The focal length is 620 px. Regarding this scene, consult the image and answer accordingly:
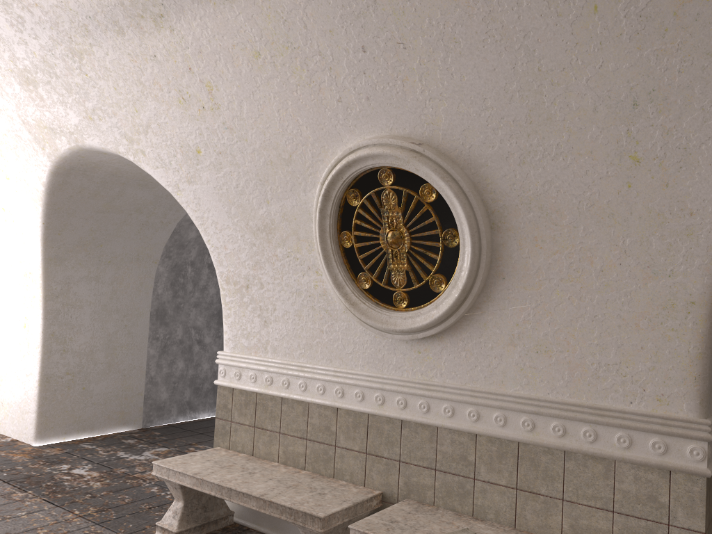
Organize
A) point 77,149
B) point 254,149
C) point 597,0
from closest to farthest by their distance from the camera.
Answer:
point 597,0
point 254,149
point 77,149

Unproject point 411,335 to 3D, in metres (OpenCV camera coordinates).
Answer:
(0.34, 0.41, 3.72)

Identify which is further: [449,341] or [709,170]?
[449,341]

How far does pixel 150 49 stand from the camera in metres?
4.09

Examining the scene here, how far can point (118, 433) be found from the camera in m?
7.06

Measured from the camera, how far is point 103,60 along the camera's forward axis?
438 centimetres

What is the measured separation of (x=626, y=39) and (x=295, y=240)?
7.80ft

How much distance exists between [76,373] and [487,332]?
501 cm

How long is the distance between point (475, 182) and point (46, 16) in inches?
126

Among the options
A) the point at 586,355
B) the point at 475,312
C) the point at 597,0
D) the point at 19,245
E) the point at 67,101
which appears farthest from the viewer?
the point at 19,245

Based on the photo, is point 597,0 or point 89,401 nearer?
point 597,0

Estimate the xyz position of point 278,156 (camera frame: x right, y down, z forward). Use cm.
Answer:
(-51, -73, 408)

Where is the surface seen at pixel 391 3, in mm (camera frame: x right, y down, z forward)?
(176, -1324, 3093)

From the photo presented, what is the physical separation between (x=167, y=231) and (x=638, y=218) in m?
5.58

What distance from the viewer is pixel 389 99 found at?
343 centimetres

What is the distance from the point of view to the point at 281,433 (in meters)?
4.38

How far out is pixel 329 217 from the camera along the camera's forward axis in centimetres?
393

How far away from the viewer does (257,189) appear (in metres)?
4.31

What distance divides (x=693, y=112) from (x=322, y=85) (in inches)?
76.7

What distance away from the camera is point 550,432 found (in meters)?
3.29

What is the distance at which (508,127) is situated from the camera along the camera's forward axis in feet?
10.3

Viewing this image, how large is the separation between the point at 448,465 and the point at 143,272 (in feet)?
16.1

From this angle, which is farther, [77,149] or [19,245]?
[19,245]
